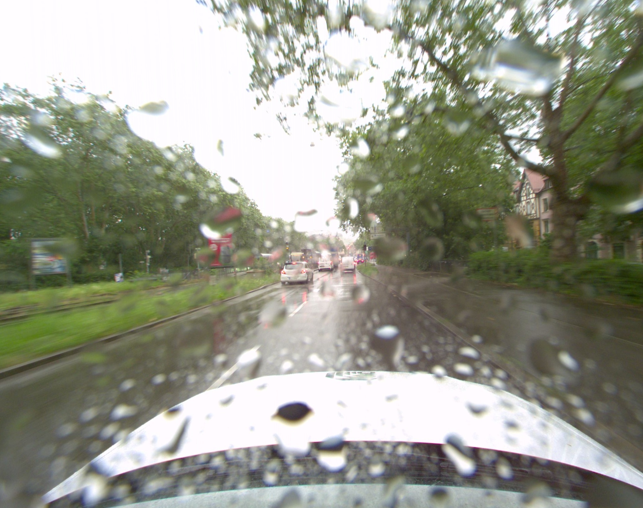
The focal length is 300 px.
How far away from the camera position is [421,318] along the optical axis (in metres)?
7.31

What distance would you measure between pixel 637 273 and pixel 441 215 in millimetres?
18734

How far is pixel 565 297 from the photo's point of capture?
8.26 m

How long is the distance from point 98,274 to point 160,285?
720 inches

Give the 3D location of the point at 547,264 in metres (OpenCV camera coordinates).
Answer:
(7.78, 0.37, 9.80)

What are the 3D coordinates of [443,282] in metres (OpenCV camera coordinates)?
(6.35, 1.42, 15.11)

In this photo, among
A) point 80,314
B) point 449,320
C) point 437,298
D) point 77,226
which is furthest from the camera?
point 77,226

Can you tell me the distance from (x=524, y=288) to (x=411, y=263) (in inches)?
802

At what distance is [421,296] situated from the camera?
10859mm

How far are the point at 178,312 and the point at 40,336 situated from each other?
3327mm

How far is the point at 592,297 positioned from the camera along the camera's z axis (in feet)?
25.0

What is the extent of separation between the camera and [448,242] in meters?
22.5

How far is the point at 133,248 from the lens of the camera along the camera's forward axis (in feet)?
153

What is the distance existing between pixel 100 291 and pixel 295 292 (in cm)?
1123

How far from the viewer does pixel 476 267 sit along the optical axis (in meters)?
15.4

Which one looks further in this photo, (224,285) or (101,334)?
(224,285)

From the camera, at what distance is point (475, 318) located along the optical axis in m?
6.58

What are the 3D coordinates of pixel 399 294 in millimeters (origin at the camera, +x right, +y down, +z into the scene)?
(3243, 1606, 12094)

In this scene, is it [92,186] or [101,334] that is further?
[92,186]

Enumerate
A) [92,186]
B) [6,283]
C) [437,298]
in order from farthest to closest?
[92,186] > [6,283] > [437,298]

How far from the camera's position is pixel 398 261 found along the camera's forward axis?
129 ft

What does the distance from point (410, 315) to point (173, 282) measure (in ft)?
91.0

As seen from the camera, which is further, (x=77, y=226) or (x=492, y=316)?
(x=77, y=226)
